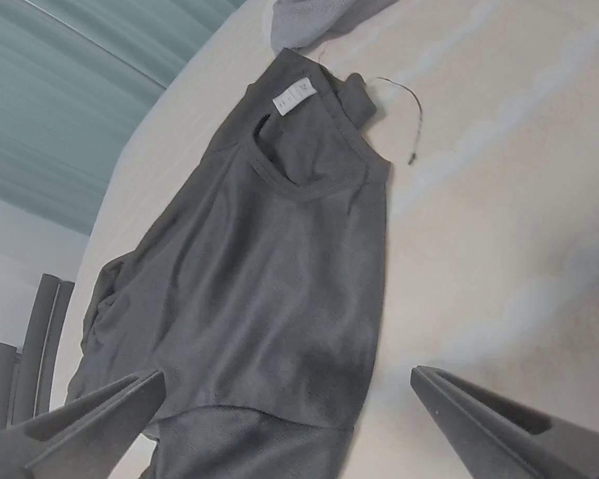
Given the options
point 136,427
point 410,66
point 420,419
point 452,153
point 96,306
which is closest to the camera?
point 136,427

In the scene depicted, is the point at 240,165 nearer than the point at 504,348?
No

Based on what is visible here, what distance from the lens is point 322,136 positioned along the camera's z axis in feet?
0.571

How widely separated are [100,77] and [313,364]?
1.792 m

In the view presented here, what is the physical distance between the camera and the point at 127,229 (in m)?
0.467

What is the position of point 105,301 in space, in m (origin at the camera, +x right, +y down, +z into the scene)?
(-0.284, 0.091, 0.337)

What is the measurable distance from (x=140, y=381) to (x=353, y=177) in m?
0.136

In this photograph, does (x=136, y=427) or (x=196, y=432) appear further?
(x=196, y=432)

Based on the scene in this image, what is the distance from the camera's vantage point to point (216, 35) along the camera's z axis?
88.5 centimetres

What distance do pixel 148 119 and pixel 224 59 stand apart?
0.703 meters

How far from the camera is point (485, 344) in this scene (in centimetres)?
8.9

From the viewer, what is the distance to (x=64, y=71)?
103.3 cm

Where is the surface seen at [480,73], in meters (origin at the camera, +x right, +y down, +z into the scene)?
(0.108, -0.097, 0.127)

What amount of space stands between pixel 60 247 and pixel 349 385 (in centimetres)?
270.6

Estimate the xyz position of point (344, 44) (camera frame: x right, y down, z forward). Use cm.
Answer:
(4.5, -18.6, 22.5)

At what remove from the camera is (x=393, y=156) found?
0.487 ft

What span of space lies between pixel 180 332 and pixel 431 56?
10.78 inches

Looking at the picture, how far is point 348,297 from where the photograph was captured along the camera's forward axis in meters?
0.133

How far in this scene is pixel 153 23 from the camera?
1.025 meters

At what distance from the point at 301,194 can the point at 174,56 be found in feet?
5.085

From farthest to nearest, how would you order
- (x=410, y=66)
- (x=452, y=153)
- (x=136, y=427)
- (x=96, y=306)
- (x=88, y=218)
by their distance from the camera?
1. (x=88, y=218)
2. (x=96, y=306)
3. (x=410, y=66)
4. (x=452, y=153)
5. (x=136, y=427)

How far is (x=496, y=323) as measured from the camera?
0.089 metres

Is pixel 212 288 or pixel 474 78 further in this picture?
pixel 212 288
